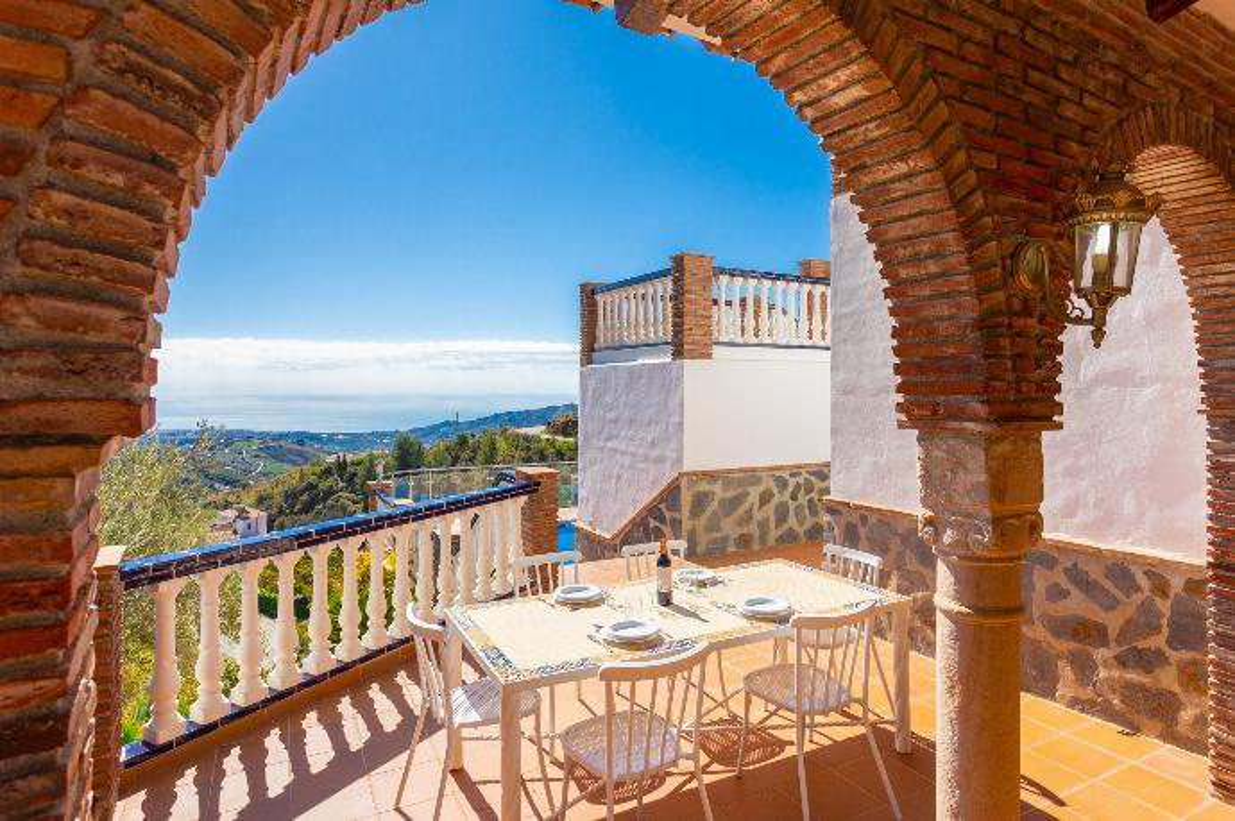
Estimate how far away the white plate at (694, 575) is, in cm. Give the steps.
Edge pixels: (675, 576), (716, 576)
Physical size ≈ 23.7 cm
Size in pixels = 716 - 675 = 41 px
Focal length ≈ 670 px
Depth = focal length × physical size / size in pixels = 670 × 23.7 / 41 = 387.3 cm
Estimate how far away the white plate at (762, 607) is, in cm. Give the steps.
Edge pixels: (738, 606), (794, 611)
Physical size ≈ 27.6 cm
Size in pixels = √((794 - 738)² + (611 - 606)²) = 56 px
Depth = focal length × physical size / size in pixels = 670 × 27.6 / 56 = 330.2 cm
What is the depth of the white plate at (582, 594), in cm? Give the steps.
Edge pixels: (553, 595), (605, 595)
Physical size ≈ 26.6 cm
Size in pixels = 605 - 553 = 52 px
Depth = focal length × physical size / size in pixels = 670 × 26.6 / 52 = 342.7 cm
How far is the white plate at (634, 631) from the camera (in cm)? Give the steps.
Edge pixels: (599, 634), (660, 630)
Physical size ≈ 26.8 cm
Size in pixels = √((660 - 599)² + (634 - 630)²) = 61 px
Depth = focal length × physical size / size in pixels = 670 × 26.8 / 61 = 294.4 cm
